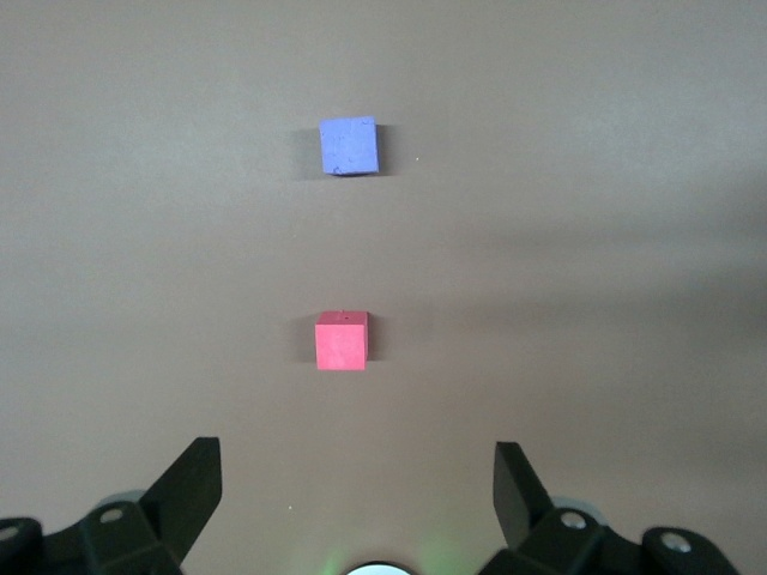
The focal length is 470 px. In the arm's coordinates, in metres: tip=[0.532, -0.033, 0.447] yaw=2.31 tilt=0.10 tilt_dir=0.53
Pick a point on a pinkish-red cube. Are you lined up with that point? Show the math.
Pinkish-red cube: pixel (342, 342)
Spot straight below the gripper: (385, 277)
Gap right in the picture ~ -0.054 m
Gap up in the picture ~ -0.071 m
Picture right, in the arm's axes = (cos(yaw), sin(yaw)) = (cos(2.31), sin(2.31)) = (-0.674, 0.739)
Picture up, in the arm's axes = (-sin(yaw), cos(yaw)) = (-0.739, -0.674)
Move = gap right * picture right + gap up * picture up = -0.054 * (-0.674, 0.739) + (-0.071) * (-0.739, -0.674) = (0.089, 0.008) m
New position = tip + move = (0.532, -0.033) + (0.089, 0.008) = (0.621, -0.025) m
Length of the move = sqrt(0.089**2 + 0.008**2) = 0.089 m
Lined up (within 0.02 m)? 0.089 >= 0.02, so no
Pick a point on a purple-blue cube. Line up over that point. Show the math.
Purple-blue cube: pixel (349, 146)
Spot straight below the gripper: (385, 277)
Gap right in the picture ~ -0.036 m
Gap up in the picture ~ 0.158 m
Picture right, in the arm's axes = (cos(yaw), sin(yaw)) = (cos(2.31), sin(2.31)) = (-0.674, 0.739)
Picture up, in the arm's axes = (-sin(yaw), cos(yaw)) = (-0.739, -0.674)
Move = gap right * picture right + gap up * picture up = -0.036 * (-0.674, 0.739) + 0.158 * (-0.739, -0.674) = (-0.092, -0.133) m
New position = tip + move = (0.532, -0.033) + (-0.092, -0.133) = (0.440, -0.166) m
Length of the move = sqrt((-0.092)**2 + (-0.133)**2) = 0.162 m
Already lined up (within 0.02 m)? 0.162 >= 0.02, so no
